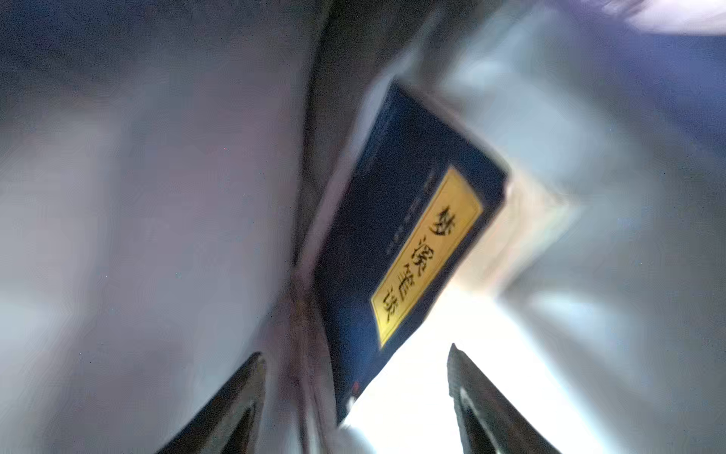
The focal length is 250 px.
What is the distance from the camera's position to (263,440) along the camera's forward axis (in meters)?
0.170

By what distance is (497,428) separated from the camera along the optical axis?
0.066 m

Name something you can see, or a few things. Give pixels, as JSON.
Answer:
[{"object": "dark blue book", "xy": [392, 243]}]

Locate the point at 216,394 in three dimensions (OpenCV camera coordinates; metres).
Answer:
(-0.040, 0.046, 0.074)

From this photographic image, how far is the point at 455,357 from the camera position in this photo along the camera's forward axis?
0.302ft

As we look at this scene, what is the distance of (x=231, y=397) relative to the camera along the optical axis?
7.3 cm

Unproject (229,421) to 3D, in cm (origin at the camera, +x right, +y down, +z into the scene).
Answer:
(-3.5, 5.1, 7.0)

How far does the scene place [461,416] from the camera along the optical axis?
87 millimetres

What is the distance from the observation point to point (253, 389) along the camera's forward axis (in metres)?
0.085

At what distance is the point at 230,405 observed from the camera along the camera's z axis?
0.232 ft

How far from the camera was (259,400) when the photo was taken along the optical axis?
90 millimetres

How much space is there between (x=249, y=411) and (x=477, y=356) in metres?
0.146
